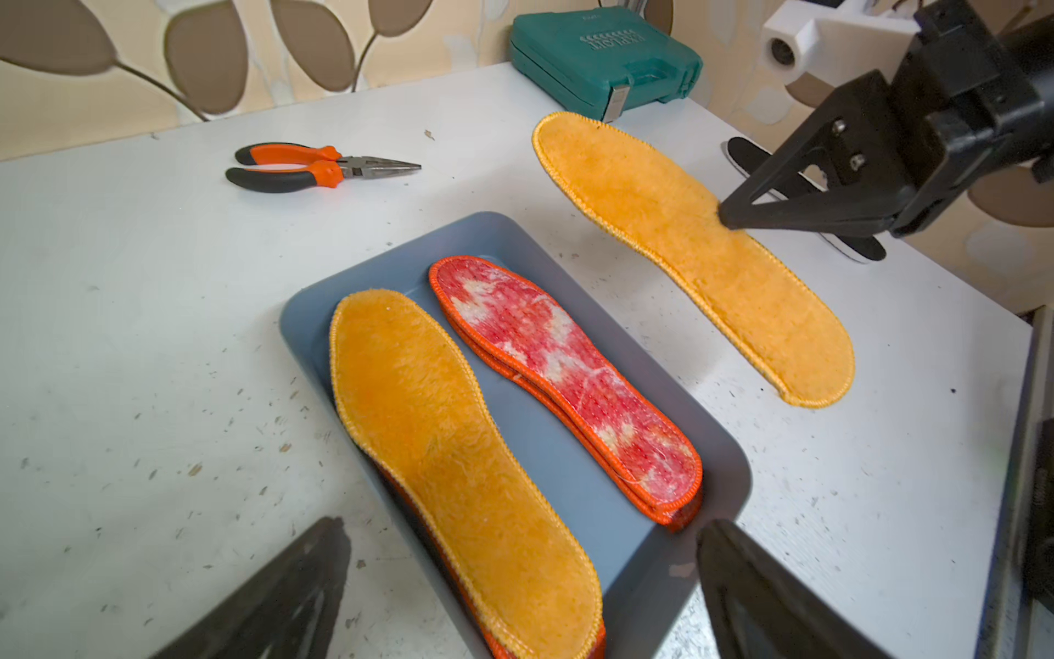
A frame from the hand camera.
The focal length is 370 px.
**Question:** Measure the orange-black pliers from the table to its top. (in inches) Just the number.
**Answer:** 0.7

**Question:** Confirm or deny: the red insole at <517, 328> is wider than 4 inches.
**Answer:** no

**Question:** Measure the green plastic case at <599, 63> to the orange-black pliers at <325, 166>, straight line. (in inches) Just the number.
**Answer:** 14.3

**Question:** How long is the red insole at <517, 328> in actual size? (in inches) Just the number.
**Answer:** 9.7

